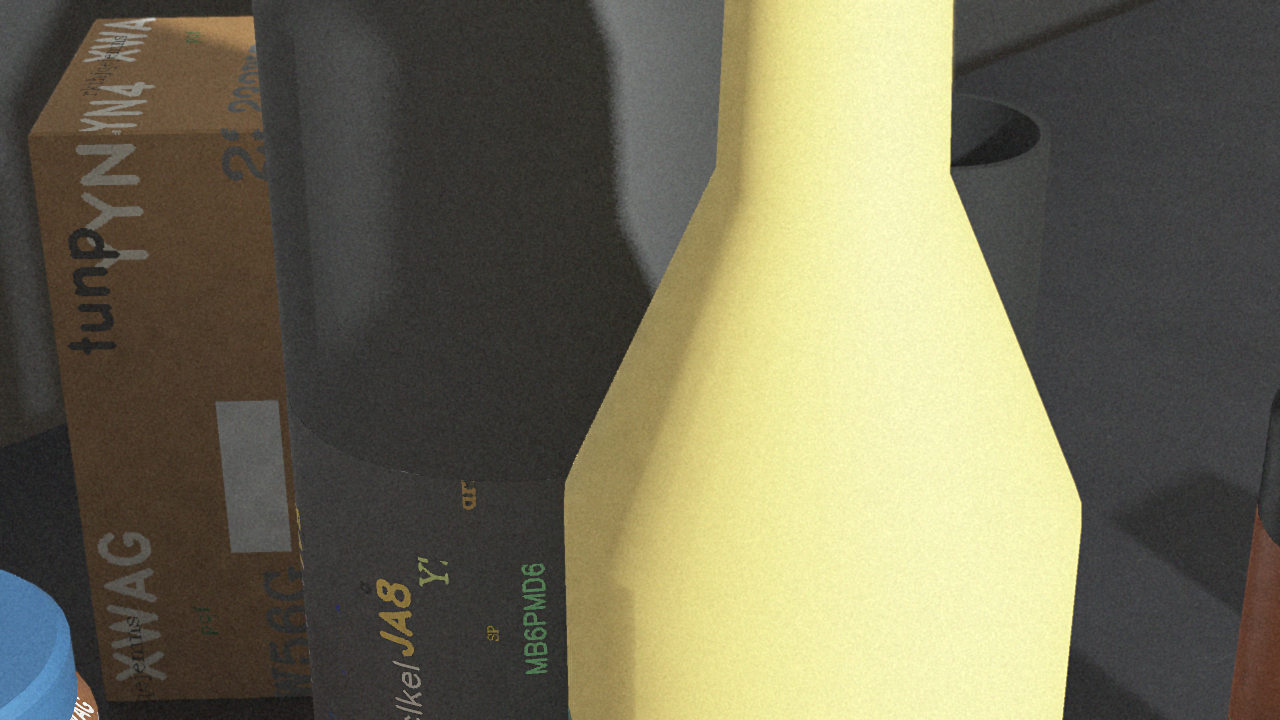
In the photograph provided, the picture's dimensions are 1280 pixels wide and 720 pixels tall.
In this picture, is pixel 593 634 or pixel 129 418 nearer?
pixel 593 634

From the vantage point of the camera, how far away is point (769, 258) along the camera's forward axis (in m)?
0.294

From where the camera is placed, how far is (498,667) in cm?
41.2

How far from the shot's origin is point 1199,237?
870 mm

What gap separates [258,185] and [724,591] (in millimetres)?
266

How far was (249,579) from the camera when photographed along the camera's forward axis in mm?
582

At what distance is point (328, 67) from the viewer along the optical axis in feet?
1.207

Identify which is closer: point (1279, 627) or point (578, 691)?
point (578, 691)

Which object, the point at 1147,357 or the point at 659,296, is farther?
the point at 1147,357

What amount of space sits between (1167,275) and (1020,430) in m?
0.553

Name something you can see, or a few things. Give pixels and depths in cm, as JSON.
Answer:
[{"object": "box", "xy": [173, 359], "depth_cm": 55.2}]

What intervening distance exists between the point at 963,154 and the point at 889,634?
428 millimetres

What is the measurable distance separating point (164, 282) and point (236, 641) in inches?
4.16

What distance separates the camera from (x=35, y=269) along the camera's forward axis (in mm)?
924

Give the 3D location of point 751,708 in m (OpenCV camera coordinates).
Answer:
(0.015, 0.047, 0.302)

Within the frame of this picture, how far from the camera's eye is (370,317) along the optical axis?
386 mm

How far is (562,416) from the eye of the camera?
0.389 meters

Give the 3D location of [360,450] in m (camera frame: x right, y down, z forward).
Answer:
(-0.050, 0.016, 0.400)
